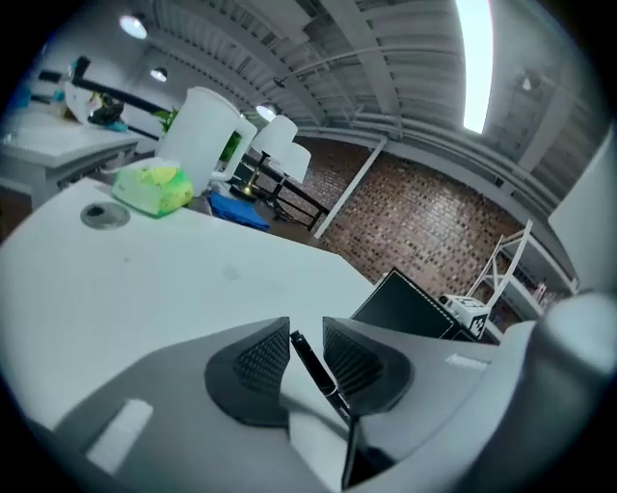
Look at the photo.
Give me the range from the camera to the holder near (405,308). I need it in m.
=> About 0.11 metres.
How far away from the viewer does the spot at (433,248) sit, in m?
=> About 1.51 metres.
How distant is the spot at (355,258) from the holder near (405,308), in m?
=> About 2.10 metres.
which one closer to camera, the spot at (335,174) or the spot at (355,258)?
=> The spot at (355,258).
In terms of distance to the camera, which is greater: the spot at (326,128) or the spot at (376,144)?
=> The spot at (326,128).
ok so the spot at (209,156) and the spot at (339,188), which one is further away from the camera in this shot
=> The spot at (339,188).
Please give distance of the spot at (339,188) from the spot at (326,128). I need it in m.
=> About 1.62 metres.
